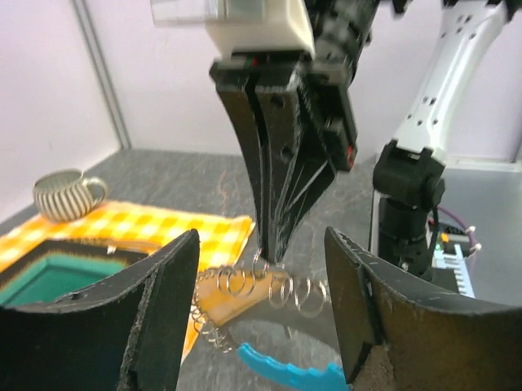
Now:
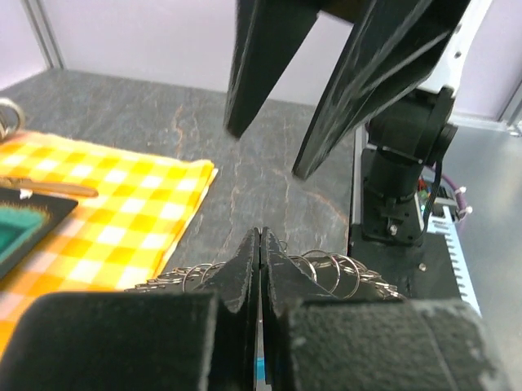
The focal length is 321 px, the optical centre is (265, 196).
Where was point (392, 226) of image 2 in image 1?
[404, 263]
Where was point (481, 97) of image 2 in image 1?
[492, 142]
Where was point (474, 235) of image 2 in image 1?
[483, 268]
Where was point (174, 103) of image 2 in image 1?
[218, 170]
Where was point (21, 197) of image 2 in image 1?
[108, 252]
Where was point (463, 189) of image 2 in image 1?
[473, 228]
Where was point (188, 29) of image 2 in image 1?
hidden
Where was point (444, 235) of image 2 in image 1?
[453, 269]
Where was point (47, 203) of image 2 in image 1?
[126, 256]
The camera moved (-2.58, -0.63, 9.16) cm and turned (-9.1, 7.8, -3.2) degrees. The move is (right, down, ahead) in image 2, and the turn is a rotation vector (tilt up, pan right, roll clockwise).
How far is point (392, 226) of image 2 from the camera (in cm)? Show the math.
In image 1: (404, 263)
Lens distortion: small
Without the rotation = (404, 263) rotated by (9.1, -7.8, 3.2) degrees = (350, 215)
Parallax in x = 350 - 392 = -42 px
Pixels from centre = 350 - 265 = 85 px
Depth = (focal length * move right - pixels from centre * move ahead) / parallax = (321 * (-2.58) - 85 * 9.16) / (-42) = (-828.18 - 778.6) / (-42) = -1606.78 / (-42) = 38.3 cm
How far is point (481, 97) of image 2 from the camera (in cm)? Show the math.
In image 1: (492, 142)
Lens distortion: small
Without the rotation = (492, 142) rotated by (9.1, -7.8, 3.2) degrees = (442, 106)
Parallax in x = 442 - 481 = -39 px
Pixels from centre = 442 - 265 = 177 px
Depth = (focal length * move right - pixels from centre * move ahead) / parallax = (321 * (-2.58) - 177 * 9.16) / (-39) = (-828.18 - 1621.32) / (-39) = -2449.5 / (-39) = 62.8 cm
